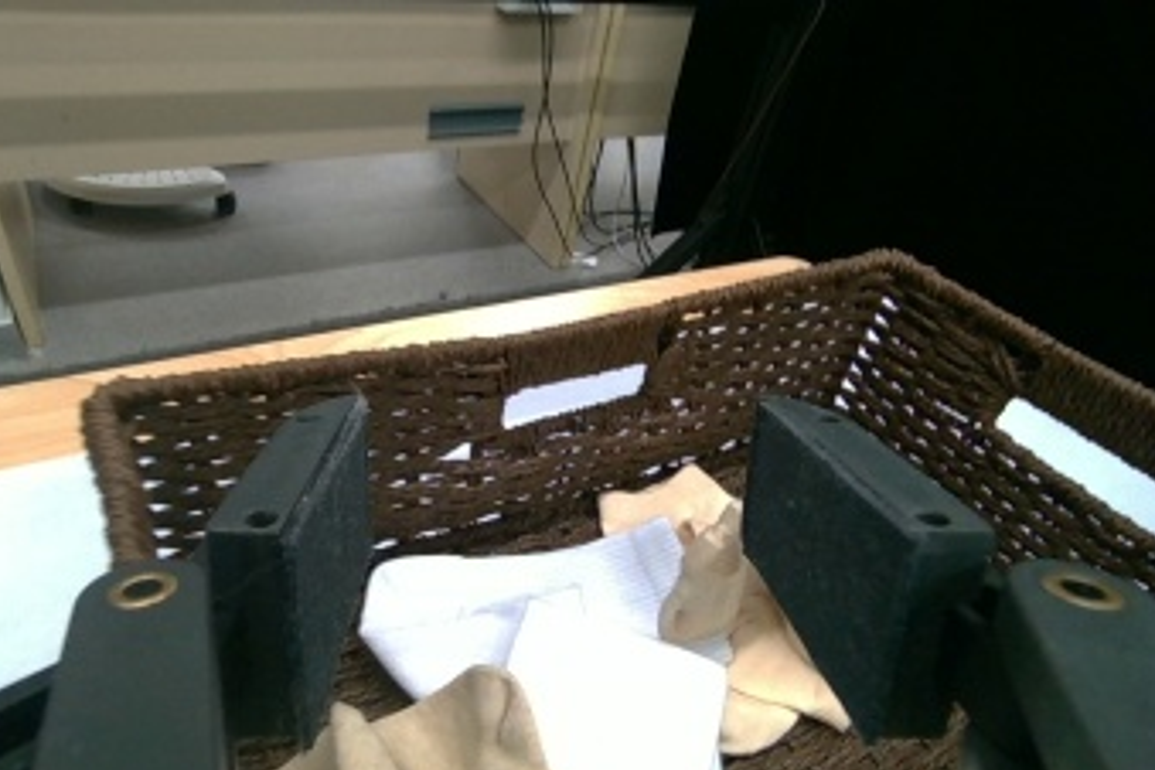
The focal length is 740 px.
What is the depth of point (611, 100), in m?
1.641
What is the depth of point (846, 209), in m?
1.449
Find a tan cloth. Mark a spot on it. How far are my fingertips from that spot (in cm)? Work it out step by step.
Where the fingertips would meet: pixel (544, 458), depth ≈ 11.4 cm
Tan cloth: pixel (778, 686), depth ≈ 29.8 cm
Forward = object depth - fingertip depth = 29.8 - 11.4 = 18.4 cm
Right of the fingertips ≈ 11.0 cm
Down from the fingertips ≈ 10.5 cm
Total distance = √(forward² + right² + down²) = √(18.4² + 11.0² + 10.5²) = 23.9 cm
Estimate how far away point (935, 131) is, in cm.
125.8
